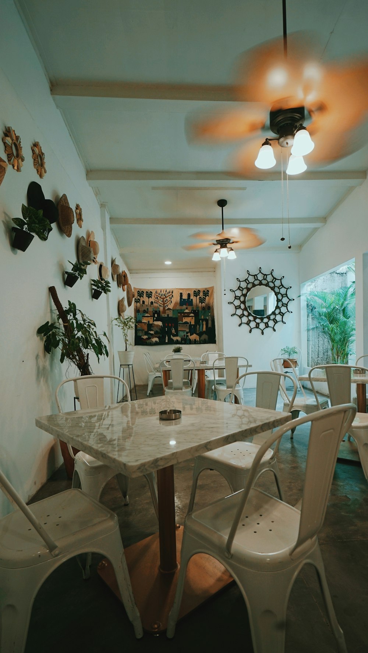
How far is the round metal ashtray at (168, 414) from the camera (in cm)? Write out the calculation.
Opposite edges: (158, 415), (181, 414)
Actual size ~ 8.9 cm
Apparent size = sqrt((181 - 158)**2 + (415 - 414)**2) = 23 px
Focal length ~ 320 px
Depth = focal length * actual size / apparent size = 320 * 8.9 / 23 = 123.8 cm
